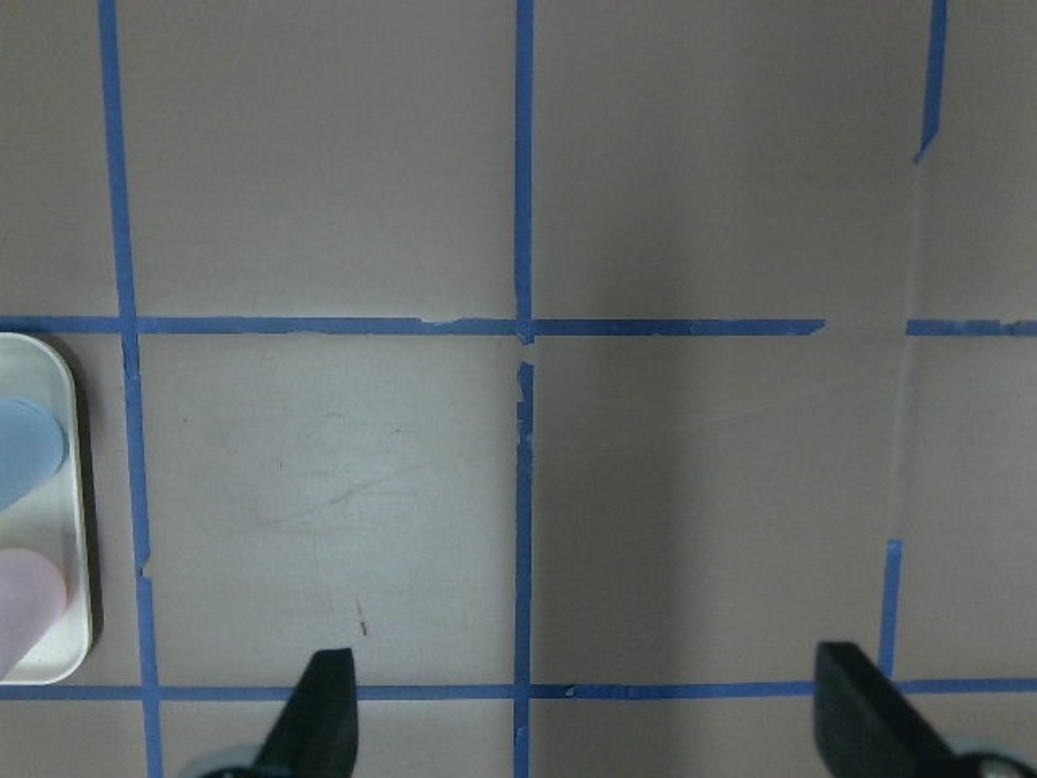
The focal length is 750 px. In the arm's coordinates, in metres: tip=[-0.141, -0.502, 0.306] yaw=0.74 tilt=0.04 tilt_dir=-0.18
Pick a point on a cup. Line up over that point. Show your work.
Cup: pixel (29, 433)
Where the gripper would land: (532, 417)
Error right in the image ≈ -0.290 m
Error up in the image ≈ 0.000 m
Image right, in the arm's axes = (cos(yaw), sin(yaw)) = (cos(0.74), sin(0.74)) = (0.738, 0.674)
Image up, in the arm's axes = (-sin(yaw), cos(yaw)) = (-0.674, 0.738)
Move = error right × image right + error up × image up = -0.290 × (0.738, 0.674) + 0.000 × (-0.674, 0.738) = (-0.214, -0.195) m
New position = tip + move = (-0.141, -0.502) + (-0.214, -0.195) = (-0.355, -0.697) m
Distance to move = √((-0.214)² + (-0.195)²) = 0.290 m
Lined up before the move (within 0.02 m)? 0.290 ≥ 0.02, so no
